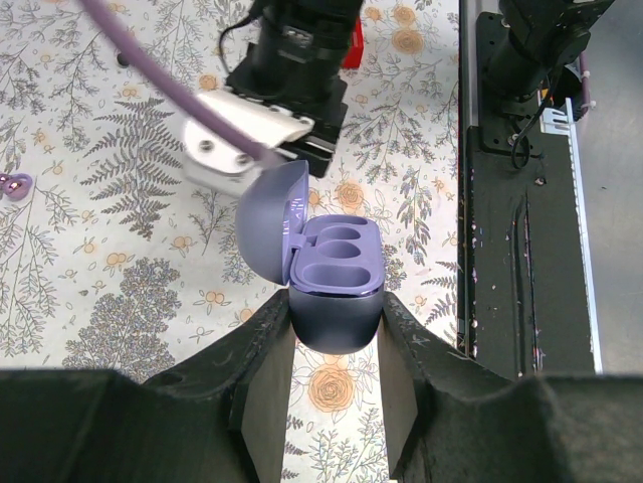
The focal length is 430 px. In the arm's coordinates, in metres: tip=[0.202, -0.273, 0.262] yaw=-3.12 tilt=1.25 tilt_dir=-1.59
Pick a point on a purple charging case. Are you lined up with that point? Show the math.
Purple charging case: at (316, 254)
Where the gripper would land if lowered straight down: (335, 300)
Error right in the image ≈ -0.008 m
Error up in the image ≈ 0.007 m
Image right, in the arm's axes = (cos(yaw), sin(yaw)) = (cos(-3.12), sin(-3.12)) = (-1.000, -0.022)
Image up, in the arm's axes = (-sin(yaw), cos(yaw)) = (0.022, -1.000)
Move = error right · image right + error up · image up = -0.008 · (-1.000, -0.022) + 0.007 · (0.022, -1.000) = (0.008, -0.007) m
Target = tip + move = (0.202, -0.273) + (0.008, -0.007) = (0.210, -0.280) m
Length of the move = √(0.008² + (-0.007)²) = 0.011 m
Lined up (within 0.02 m)? 0.011 < 0.02, so yes
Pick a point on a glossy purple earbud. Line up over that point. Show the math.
Glossy purple earbud: at (15, 183)
Where the gripper would land if lowered straight down: (335, 300)
Error right in the image ≈ -0.272 m
Error up in the image ≈ 0.159 m
Image right, in the arm's axes = (cos(yaw), sin(yaw)) = (cos(-3.12), sin(-3.12)) = (-1.000, -0.022)
Image up, in the arm's axes = (-sin(yaw), cos(yaw)) = (0.022, -1.000)
Move = error right · image right + error up · image up = -0.272 · (-1.000, -0.022) + 0.159 · (0.022, -1.000) = (0.275, -0.153) m
Target = tip + move = (0.202, -0.273) + (0.275, -0.153) = (0.477, -0.426) m
Length of the move = √(0.275² + (-0.153)²) = 0.315 m
Lined up before the move (within 0.02 m)? 0.315 ≥ 0.02, so no
